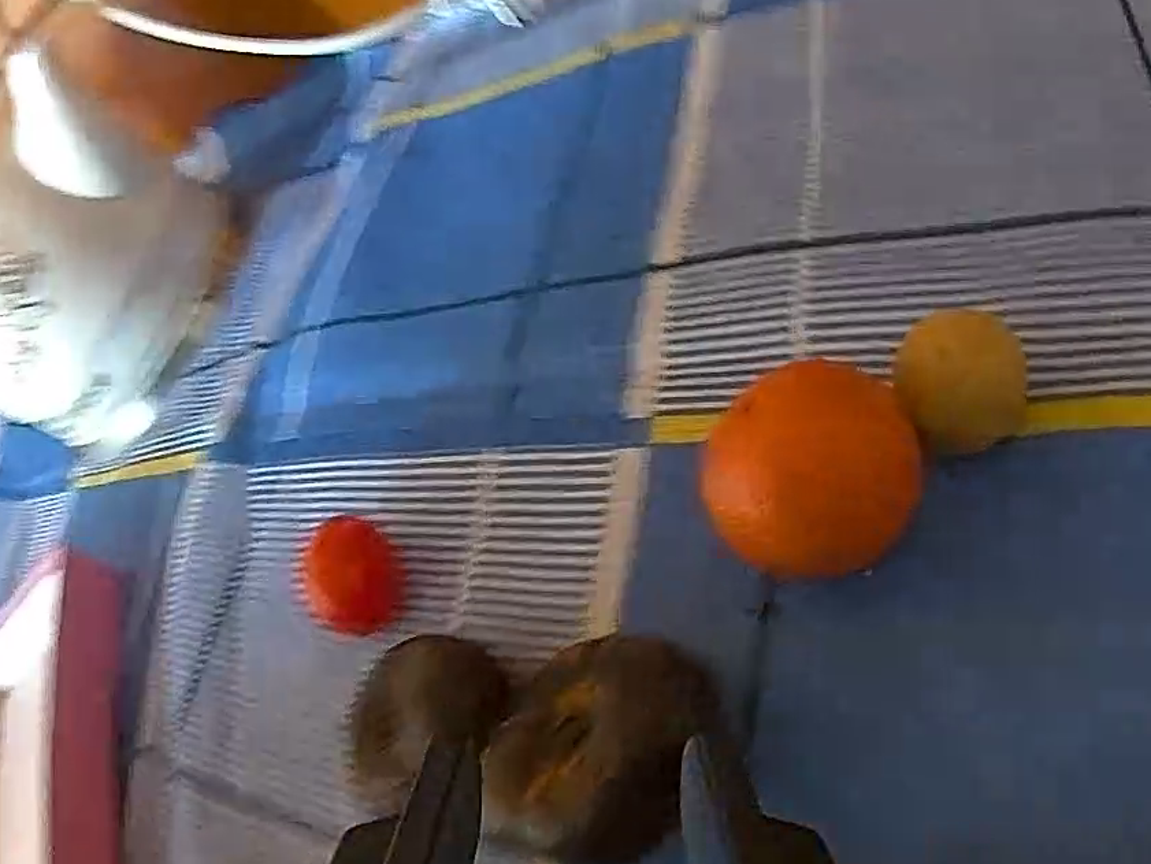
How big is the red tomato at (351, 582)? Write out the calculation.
Physical span ≈ 3.0 cm
Endpoints: (351, 515), (351, 634)
Apparent span = 634 - 515 = 119 px
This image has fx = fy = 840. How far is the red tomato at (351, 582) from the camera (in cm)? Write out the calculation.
Depth = focal length · physical span / apparent span = 840 · 3.0 / 119 = 21.2 cm
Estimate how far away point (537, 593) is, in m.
0.191
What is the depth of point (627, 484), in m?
0.190
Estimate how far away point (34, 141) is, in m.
0.268
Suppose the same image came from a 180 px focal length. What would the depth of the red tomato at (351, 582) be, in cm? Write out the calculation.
Depth = focal length · physical span / apparent span = 180 · 3.0 / 119 = 4.5 cm
